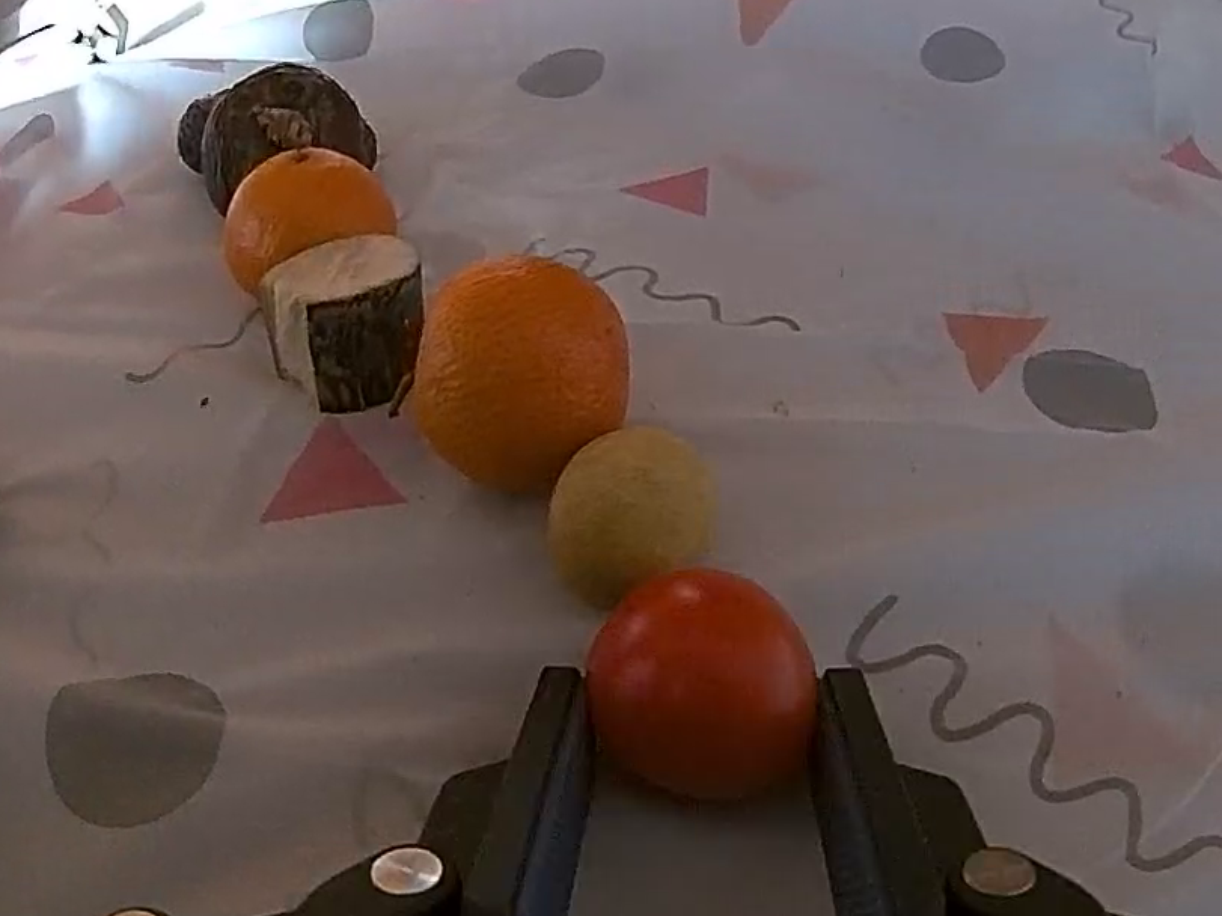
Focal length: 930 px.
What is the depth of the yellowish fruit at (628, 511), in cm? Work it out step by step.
Physical size ≈ 2.6 cm
Edge pixels: (549, 549), (710, 473)
Size in the image = √((710 − 549)² + (549 − 473)²) = 178 px
Distance = focal length × physical size ÷ size in the image = 930 × 2.6 ÷ 178 = 13.6 cm
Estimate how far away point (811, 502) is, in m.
0.157
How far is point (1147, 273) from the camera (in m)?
0.217
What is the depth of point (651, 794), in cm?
11.6
